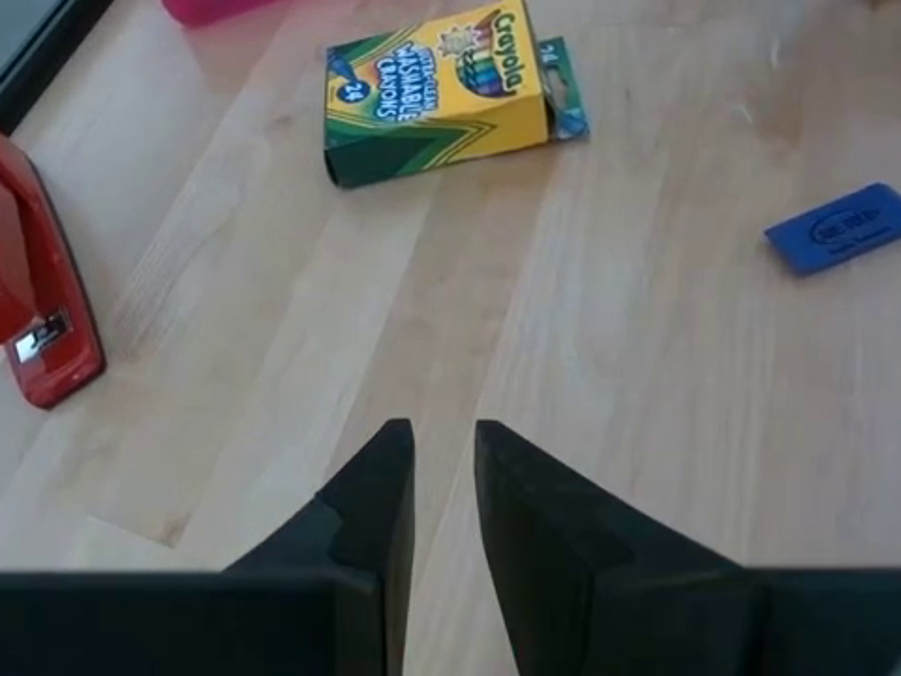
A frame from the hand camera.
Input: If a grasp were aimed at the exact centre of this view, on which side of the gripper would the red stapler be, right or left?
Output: left
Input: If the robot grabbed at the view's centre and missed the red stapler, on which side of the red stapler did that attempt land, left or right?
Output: right
